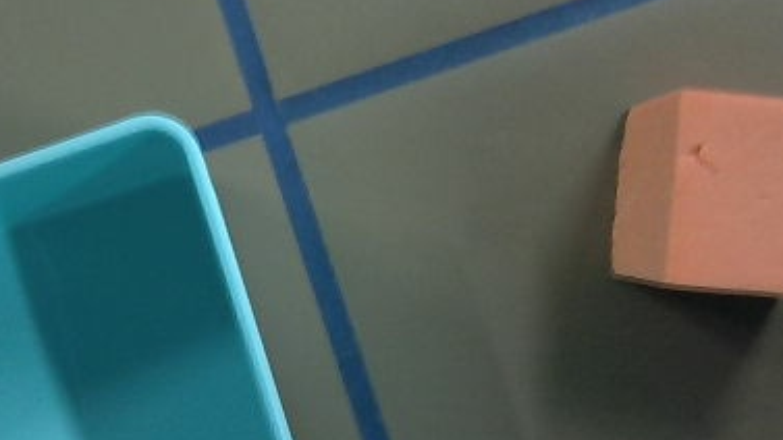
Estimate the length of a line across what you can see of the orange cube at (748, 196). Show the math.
True size: about 6.3 cm
Endpoints: (740, 294), (758, 95)
Size in pixels = sqrt((758 - 740)^2 + (294 - 95)^2) = 200 px
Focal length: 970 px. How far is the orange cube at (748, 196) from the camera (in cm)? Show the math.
Distance from the camera = focal length * true size / size in pixels = 970 * 6.3 / 200 = 30.6 cm
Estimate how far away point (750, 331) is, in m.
0.356
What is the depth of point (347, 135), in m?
0.368
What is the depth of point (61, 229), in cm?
37.3
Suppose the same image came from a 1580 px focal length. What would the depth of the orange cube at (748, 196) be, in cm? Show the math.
Distance from the camera = focal length * true size / size in pixels = 1580 * 6.3 / 200 = 49.8 cm
